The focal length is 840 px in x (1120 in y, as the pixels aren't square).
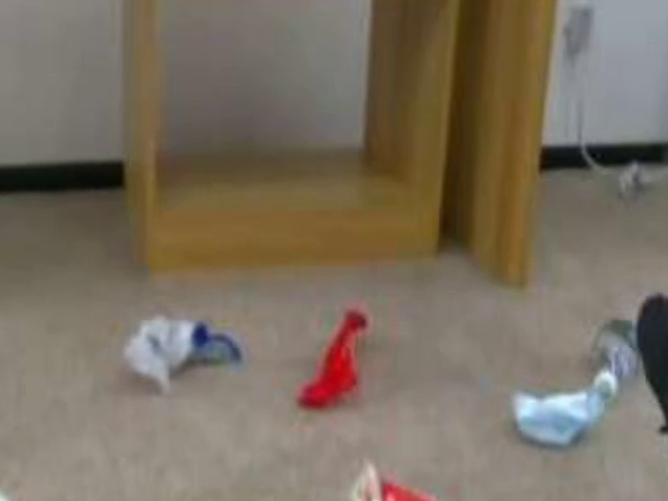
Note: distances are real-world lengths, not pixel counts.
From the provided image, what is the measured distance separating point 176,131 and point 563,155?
3.451 ft

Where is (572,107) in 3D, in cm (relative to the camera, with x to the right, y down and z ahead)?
(61.7, -27.8, 228.2)

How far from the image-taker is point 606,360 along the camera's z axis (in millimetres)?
1281

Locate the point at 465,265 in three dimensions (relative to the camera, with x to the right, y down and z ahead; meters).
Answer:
(0.249, 0.025, 1.648)

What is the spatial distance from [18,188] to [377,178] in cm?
81.1

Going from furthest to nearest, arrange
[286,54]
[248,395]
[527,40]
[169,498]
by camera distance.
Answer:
[286,54], [527,40], [248,395], [169,498]

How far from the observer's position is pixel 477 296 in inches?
59.94

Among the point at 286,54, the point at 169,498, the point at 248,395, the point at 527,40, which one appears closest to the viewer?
the point at 169,498

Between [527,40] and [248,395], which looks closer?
[248,395]

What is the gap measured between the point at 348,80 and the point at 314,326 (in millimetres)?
787

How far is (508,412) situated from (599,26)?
1.30 meters

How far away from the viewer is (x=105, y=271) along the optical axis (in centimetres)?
148.9

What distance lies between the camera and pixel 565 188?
2.17 metres

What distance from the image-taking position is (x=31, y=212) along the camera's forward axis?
1.73 meters

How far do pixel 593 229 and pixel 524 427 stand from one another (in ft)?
2.94

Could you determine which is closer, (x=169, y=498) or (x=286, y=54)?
(x=169, y=498)

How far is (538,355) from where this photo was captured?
134.3 cm

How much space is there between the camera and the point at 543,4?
147.4 centimetres

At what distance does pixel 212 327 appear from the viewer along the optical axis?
1321 mm

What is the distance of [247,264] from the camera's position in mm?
1554

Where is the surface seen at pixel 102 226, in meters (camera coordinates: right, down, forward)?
(-0.486, -0.038, 1.678)

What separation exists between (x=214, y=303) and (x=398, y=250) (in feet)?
1.36
